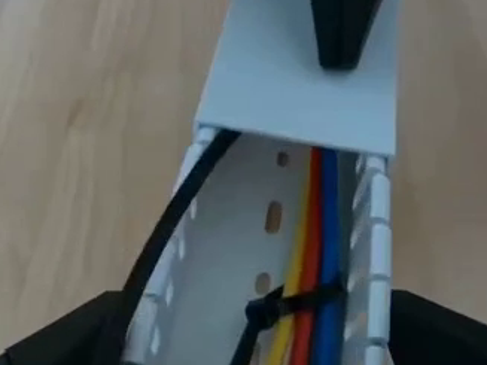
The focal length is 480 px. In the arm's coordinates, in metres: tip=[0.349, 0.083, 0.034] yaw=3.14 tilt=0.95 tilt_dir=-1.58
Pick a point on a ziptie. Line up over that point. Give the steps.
Ziptie: pixel (294, 307)
Spot straight below the gripper: (255, 356)
Error right in the image ≈ 0.011 m
Error up in the image ≈ 0.011 m
Image right, in the arm's axes = (cos(yaw), sin(yaw)) = (cos(3.14), sin(3.14)) = (-1.000, 0.002)
Image up, in the arm's axes = (-sin(yaw), cos(yaw)) = (-0.002, -1.000)
Move = error right * image right + error up * image up = 0.011 * (-1.000, 0.002) + 0.011 * (-0.002, -1.000) = (-0.011, -0.011) m
New position = tip + move = (0.349, 0.083) + (-0.011, -0.011) = (0.338, 0.072) m
Distance to move = sqrt((-0.011)^2 + (-0.011)^2) = 0.016 m
Lined up before moving (within 0.02 m)? 0.016 < 0.02, so yes
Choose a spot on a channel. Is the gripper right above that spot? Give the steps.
Channel: pixel (252, 240)
Spot straight below the gripper: (255, 356)
Error right in the image ≈ 0.001 m
Error up in the image ≈ 0.038 m
Image right, in the arm's axes = (cos(yaw), sin(yaw)) = (cos(3.14), sin(3.14)) = (-1.000, 0.002)
Image up, in the arm's axes = (-sin(yaw), cos(yaw)) = (-0.002, -1.000)
Move = error right * image right + error up * image up = 0.001 * (-1.000, 0.002) + 0.038 * (-0.002, -1.000) = (-0.001, -0.038) m
New position = tip + move = (0.349, 0.083) + (-0.001, -0.038) = (0.348, 0.045) m
Distance to move = sqrt((-0.001)^2 + (-0.038)^2) = 0.038 m
Lined up (within 0.02 m)? 0.038 >= 0.02, so no
